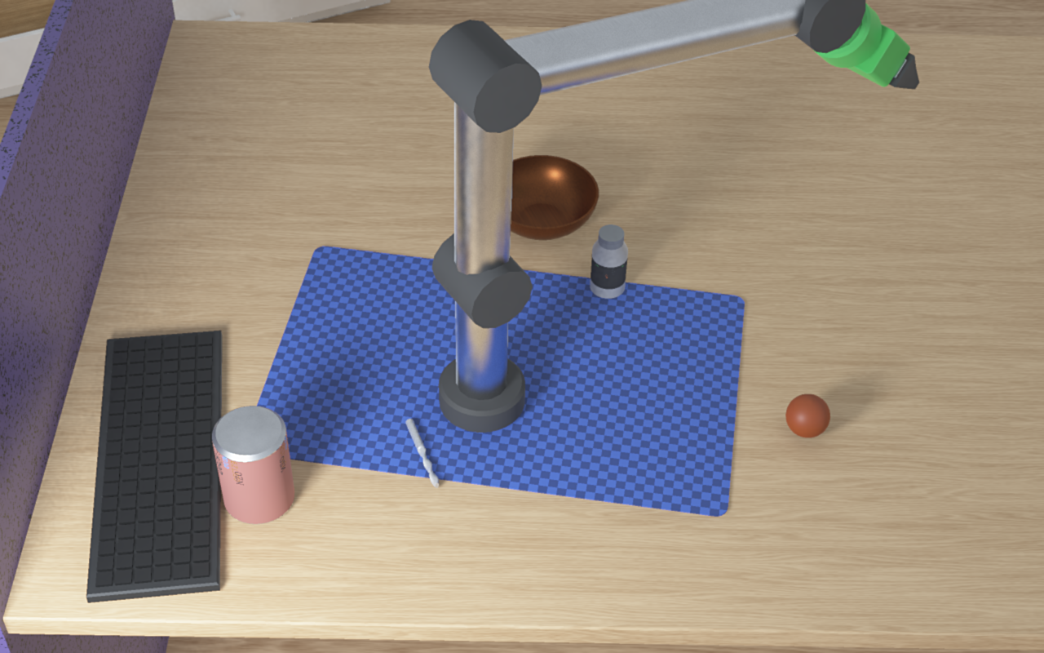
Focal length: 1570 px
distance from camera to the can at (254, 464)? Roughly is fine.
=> around 5 ft
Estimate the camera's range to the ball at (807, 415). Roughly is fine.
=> around 6 ft
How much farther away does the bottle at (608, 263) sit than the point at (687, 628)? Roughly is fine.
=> around 1 ft
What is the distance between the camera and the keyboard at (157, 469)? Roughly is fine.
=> around 5 ft
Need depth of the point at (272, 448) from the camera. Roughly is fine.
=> around 5 ft
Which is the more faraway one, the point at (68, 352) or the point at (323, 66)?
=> the point at (323, 66)
